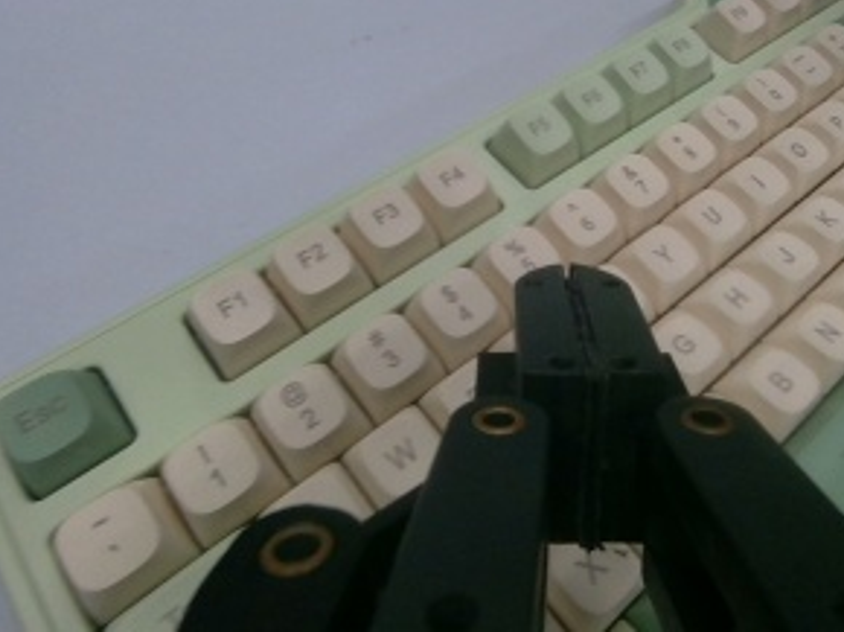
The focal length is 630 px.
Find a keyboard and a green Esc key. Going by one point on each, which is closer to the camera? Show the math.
Keyboard: at (798, 158), depth ≈ 17.2 cm
Green Esc key: at (62, 423), depth ≈ 11.5 cm
Depths: 11.5 < 17.2
Answer: green Esc key
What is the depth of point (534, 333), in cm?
8.4
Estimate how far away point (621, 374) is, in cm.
7.6
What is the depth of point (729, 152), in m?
0.172
